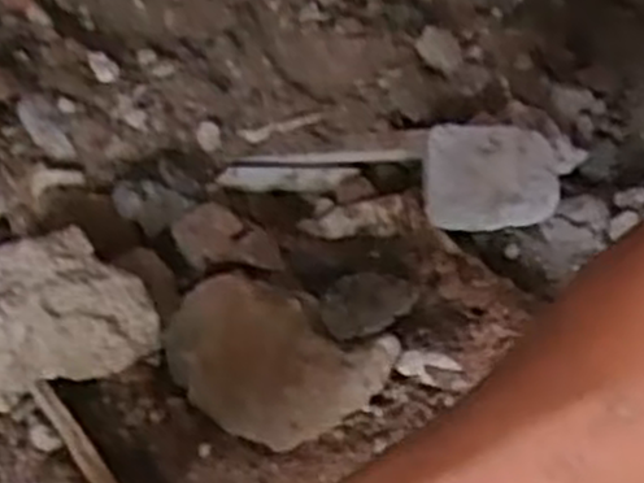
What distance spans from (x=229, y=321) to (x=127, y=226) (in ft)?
0.287

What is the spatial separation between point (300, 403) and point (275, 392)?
1.4cm

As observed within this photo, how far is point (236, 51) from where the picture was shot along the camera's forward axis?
25.31 inches

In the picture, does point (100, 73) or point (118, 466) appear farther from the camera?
point (100, 73)

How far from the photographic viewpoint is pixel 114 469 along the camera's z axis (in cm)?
48.8

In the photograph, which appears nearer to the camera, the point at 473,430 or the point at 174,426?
the point at 473,430

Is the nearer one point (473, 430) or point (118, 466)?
point (473, 430)

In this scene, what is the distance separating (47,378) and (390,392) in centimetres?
16.8

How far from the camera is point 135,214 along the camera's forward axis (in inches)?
21.91

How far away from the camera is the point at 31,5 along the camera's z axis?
63.7cm

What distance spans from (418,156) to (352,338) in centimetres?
14.4

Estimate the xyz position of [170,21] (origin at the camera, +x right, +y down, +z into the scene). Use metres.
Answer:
(-0.097, -0.141, 0.664)

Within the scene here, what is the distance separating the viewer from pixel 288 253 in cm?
55.4

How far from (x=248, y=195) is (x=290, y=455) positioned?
168 millimetres

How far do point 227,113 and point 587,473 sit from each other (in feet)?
1.245

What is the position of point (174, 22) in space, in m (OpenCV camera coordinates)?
(-0.094, -0.140, 0.663)

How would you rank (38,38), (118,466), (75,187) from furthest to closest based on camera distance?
1. (38,38)
2. (75,187)
3. (118,466)

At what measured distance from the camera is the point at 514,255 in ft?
1.972

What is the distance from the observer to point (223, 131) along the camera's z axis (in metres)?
0.615

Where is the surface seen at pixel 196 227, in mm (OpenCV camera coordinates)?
(-68, -7, 562)

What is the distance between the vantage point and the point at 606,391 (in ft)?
0.957

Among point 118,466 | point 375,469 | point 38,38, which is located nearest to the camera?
point 375,469

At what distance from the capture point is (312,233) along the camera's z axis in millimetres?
584
